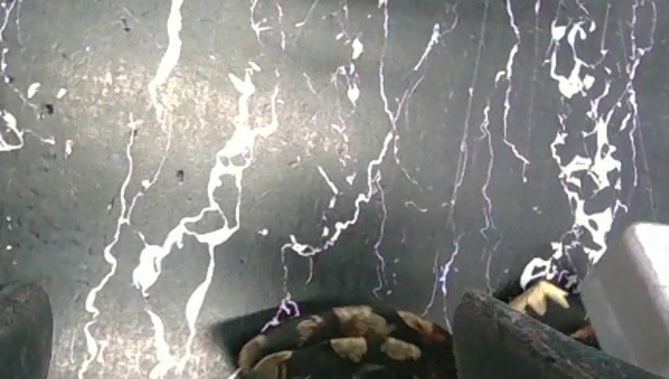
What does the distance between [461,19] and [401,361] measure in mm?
180

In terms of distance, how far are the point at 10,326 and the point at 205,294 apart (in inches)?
7.65

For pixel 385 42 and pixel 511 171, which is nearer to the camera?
pixel 385 42

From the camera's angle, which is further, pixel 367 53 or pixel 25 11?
pixel 367 53

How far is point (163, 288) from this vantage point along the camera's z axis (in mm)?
302

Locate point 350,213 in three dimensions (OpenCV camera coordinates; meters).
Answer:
(0.007, 0.012, 0.341)

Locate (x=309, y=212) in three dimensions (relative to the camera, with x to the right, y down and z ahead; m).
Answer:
(-0.013, 0.011, 0.332)

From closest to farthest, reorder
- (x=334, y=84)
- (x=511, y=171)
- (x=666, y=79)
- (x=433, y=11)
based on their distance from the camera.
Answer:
(x=334, y=84) → (x=433, y=11) → (x=511, y=171) → (x=666, y=79)

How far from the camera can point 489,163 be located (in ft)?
1.229

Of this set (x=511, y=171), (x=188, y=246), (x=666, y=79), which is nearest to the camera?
(x=188, y=246)

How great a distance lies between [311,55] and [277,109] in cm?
3.2

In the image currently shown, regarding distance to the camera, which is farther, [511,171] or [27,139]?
[511,171]

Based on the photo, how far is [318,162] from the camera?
33.3 centimetres

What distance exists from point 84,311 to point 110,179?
2.37 inches

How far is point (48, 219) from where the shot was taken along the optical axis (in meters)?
0.280

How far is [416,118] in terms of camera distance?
355 mm

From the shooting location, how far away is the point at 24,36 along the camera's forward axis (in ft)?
0.900

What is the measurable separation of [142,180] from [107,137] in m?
0.024

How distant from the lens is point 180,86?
303 millimetres

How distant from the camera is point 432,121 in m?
0.359

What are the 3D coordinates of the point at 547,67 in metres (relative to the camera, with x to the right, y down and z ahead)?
(0.116, -0.067, 0.388)

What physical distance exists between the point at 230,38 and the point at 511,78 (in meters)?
0.158

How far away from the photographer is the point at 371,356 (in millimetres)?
336
